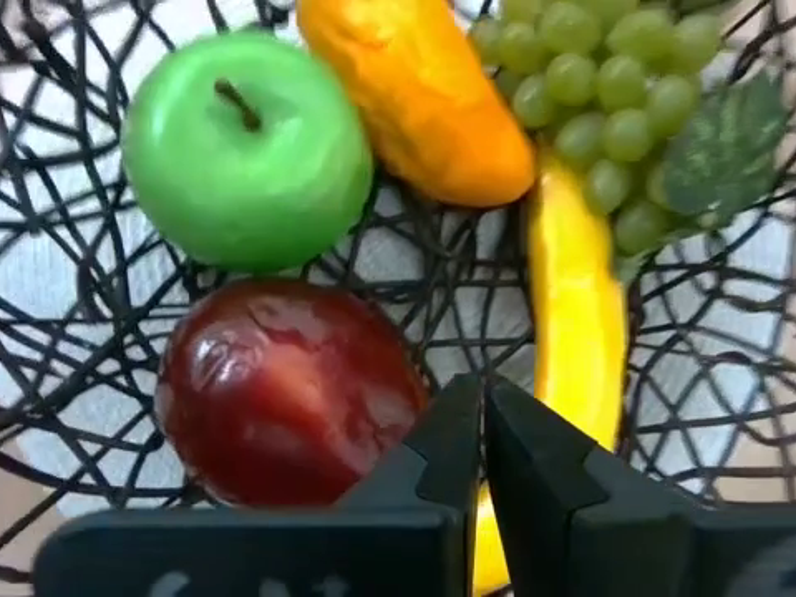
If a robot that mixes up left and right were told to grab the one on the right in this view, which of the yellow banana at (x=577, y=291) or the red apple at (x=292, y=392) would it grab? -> The red apple.
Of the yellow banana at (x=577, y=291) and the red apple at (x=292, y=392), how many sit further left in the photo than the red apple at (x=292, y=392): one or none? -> None.
